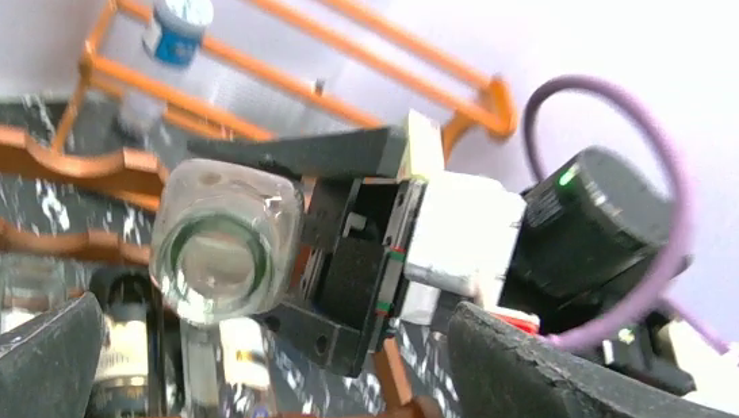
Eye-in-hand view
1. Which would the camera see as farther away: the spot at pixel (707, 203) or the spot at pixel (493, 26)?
The spot at pixel (493, 26)
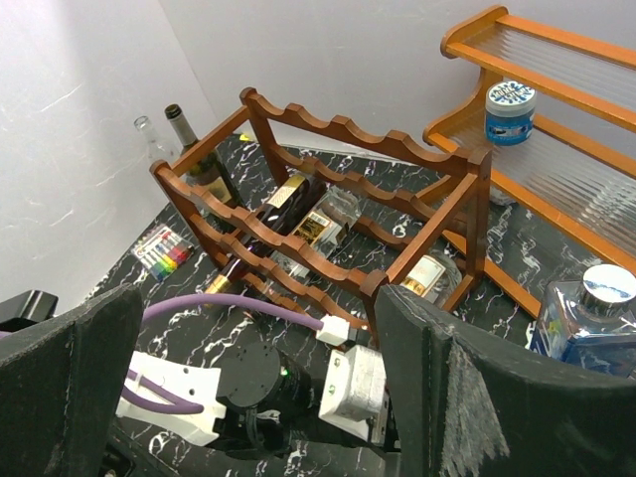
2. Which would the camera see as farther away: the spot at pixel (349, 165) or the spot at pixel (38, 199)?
The spot at pixel (349, 165)
